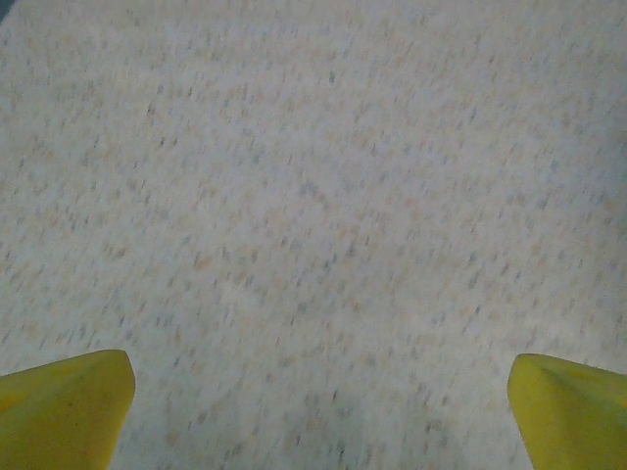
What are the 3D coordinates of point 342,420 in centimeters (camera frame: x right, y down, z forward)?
(1.1, 6.9, 14.0)

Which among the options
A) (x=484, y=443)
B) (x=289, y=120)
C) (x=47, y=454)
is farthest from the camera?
(x=289, y=120)

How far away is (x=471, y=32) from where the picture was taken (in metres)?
0.236

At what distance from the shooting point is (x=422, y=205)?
180 mm

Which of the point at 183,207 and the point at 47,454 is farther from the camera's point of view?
the point at 183,207

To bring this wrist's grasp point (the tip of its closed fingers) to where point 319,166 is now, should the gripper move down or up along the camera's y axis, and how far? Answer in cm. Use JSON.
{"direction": "up", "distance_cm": 6.8}

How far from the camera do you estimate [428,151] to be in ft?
0.638

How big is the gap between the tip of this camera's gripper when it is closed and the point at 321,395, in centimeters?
5.8

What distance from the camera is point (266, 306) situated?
160 mm

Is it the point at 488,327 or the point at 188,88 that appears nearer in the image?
the point at 488,327

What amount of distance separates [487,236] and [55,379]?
6.50 inches

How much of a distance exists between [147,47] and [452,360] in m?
0.246

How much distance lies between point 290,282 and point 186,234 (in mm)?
54

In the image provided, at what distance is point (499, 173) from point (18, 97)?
270 millimetres

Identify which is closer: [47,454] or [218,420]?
[47,454]

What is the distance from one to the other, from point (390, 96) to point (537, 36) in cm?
10.7

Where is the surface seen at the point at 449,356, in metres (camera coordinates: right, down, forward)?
(0.053, 0.048, 0.149)

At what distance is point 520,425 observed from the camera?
8.9cm

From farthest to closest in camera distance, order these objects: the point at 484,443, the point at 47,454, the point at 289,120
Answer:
1. the point at 289,120
2. the point at 484,443
3. the point at 47,454

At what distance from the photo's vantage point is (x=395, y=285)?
163 mm

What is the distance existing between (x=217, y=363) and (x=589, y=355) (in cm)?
14.6

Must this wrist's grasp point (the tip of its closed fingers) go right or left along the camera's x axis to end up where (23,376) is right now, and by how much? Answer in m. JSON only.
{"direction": "left", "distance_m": 0.059}

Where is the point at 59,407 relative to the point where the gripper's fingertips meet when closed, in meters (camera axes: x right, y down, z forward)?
(-0.048, -0.003, -0.024)

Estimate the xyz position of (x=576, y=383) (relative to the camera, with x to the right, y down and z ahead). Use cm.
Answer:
(5.1, 2.9, 7.3)

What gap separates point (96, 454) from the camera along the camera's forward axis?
0.080 metres

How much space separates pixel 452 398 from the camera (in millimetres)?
143

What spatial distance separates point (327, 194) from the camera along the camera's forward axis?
18.4 cm
